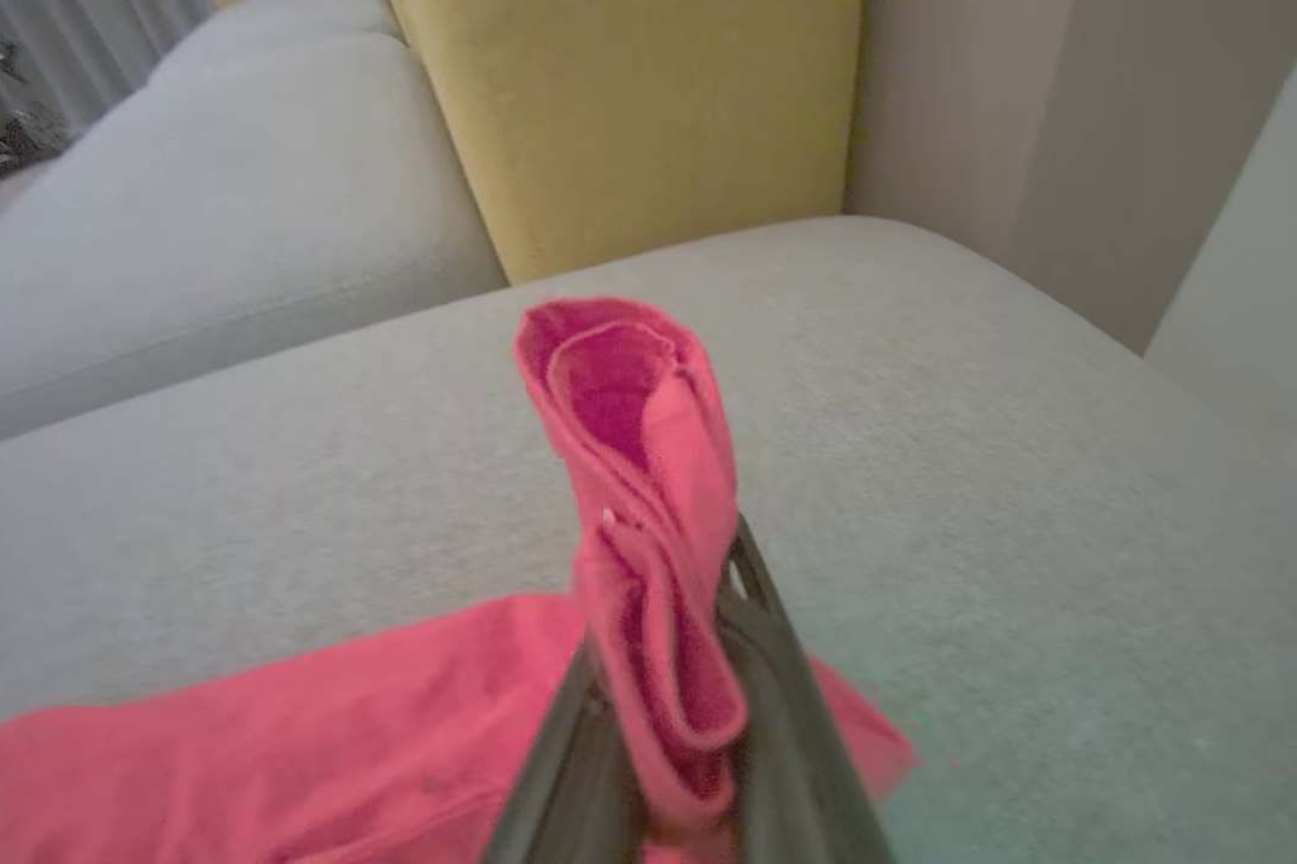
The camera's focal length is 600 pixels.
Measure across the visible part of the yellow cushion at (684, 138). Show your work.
Actual size ≈ 31.6 cm
Opposite edges: (453, 138), (847, 138)
Size in the image = 847 − 453 = 394 px
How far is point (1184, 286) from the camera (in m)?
0.538
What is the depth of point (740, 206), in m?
0.490
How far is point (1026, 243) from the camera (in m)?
0.420
